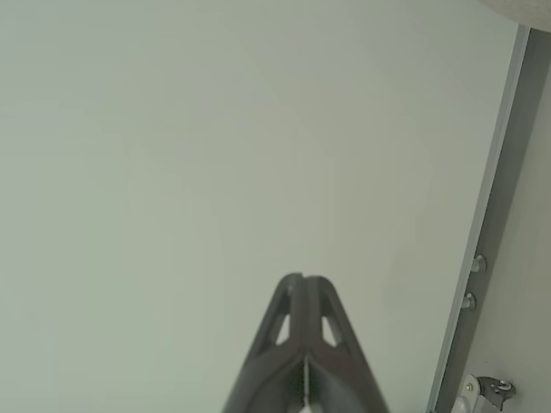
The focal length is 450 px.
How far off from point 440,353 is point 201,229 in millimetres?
565

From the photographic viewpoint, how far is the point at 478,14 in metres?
0.680

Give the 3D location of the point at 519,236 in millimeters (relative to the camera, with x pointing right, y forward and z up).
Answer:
(446, 792, -52)

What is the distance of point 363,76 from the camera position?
70.5 centimetres

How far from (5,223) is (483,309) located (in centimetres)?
90.2

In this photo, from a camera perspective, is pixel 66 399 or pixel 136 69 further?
pixel 66 399

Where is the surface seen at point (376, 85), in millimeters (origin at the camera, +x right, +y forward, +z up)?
(154, 709, 182)

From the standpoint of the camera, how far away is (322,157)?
74.1 centimetres

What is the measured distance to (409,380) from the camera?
3.013ft

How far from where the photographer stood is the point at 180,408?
0.885 m

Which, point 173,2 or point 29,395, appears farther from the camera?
point 29,395

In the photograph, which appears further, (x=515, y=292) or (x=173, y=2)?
(x=515, y=292)

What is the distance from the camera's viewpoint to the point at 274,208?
0.763m

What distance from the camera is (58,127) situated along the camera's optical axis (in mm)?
690

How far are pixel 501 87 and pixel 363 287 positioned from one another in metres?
0.400

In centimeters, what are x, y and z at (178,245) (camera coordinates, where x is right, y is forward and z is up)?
(-16.5, 76.9, -6.6)

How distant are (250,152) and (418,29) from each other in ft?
0.995

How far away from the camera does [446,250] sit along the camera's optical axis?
2.656 feet

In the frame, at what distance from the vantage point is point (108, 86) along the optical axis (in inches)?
26.81

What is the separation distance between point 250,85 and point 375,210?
287mm

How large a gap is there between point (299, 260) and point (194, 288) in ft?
0.642
